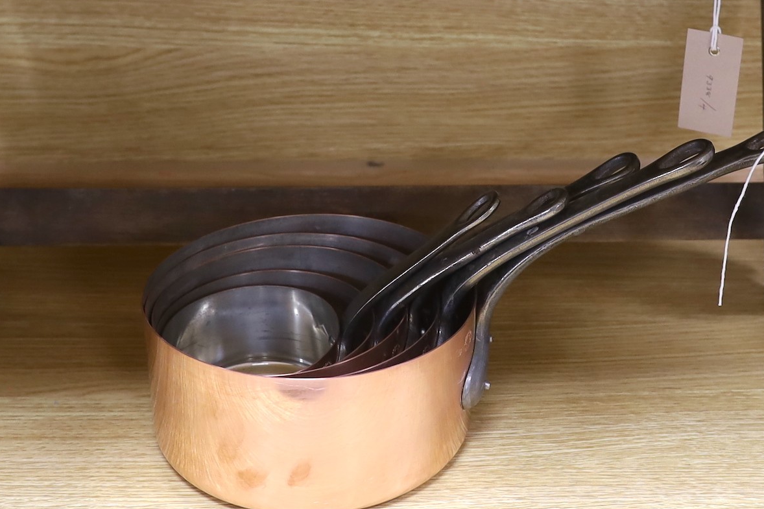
pixel (x=264, y=68)–the second paper tag near (x=710, y=83) distance:
319 millimeters
the nested copper saucepan set distance to camera:
992 millimeters
lens-to-second paper tag near (x=710, y=83) distance:
1038 millimeters
camera range to the large copper saucepan near (x=351, y=409):
889 millimeters
